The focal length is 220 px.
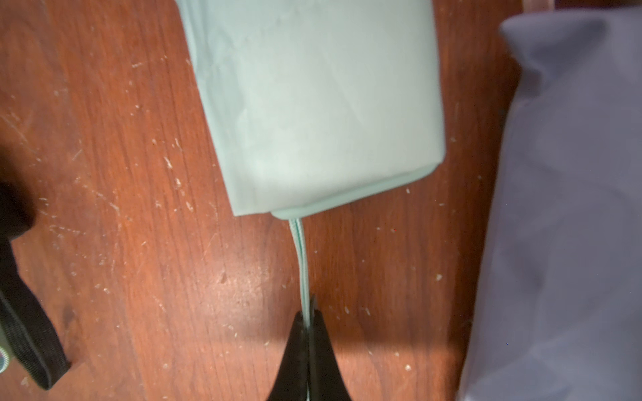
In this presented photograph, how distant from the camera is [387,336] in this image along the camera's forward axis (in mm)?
98

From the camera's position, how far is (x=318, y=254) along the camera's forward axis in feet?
0.311

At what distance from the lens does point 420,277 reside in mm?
93

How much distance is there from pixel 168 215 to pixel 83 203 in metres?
0.040

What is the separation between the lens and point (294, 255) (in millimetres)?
95

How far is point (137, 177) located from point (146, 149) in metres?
0.013

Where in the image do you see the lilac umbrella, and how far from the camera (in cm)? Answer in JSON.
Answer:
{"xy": [562, 208], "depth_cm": 5.8}

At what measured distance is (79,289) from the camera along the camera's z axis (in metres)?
0.108

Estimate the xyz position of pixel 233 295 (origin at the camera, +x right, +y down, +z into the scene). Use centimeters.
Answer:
(-3.6, 4.1, 10.1)

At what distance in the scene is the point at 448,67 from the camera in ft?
0.264

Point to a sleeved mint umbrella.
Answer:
[312,104]

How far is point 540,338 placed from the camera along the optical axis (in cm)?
6.3

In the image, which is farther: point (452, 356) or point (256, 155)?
point (452, 356)

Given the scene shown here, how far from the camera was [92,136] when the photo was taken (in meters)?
0.095

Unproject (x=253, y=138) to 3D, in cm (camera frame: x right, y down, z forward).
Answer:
(-1.9, -1.8, 7.2)

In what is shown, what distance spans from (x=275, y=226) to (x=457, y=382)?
0.103 meters

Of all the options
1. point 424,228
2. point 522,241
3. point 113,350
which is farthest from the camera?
point 113,350

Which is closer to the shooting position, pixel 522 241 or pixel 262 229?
pixel 522 241

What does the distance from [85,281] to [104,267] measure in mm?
14
